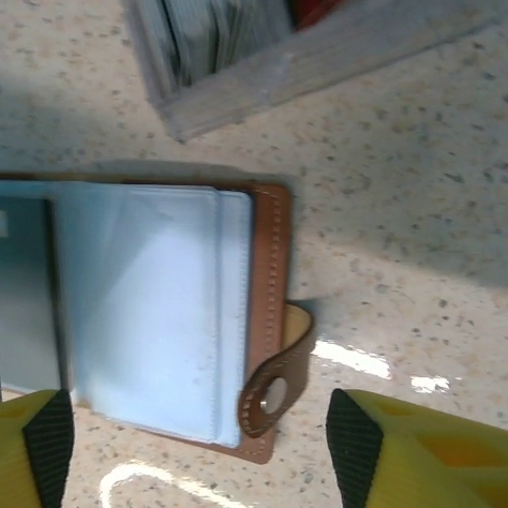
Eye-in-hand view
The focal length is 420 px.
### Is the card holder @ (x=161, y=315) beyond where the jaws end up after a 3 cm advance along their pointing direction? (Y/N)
Y

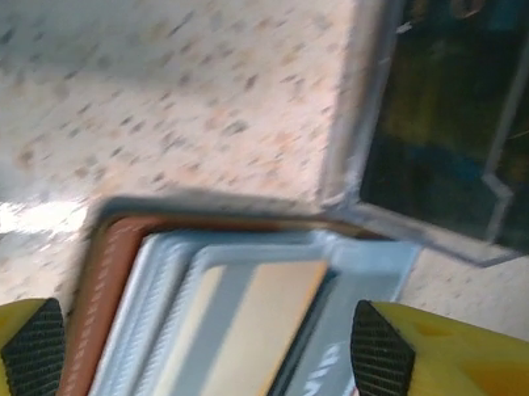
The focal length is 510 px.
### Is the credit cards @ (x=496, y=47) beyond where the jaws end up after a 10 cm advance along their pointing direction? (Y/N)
N

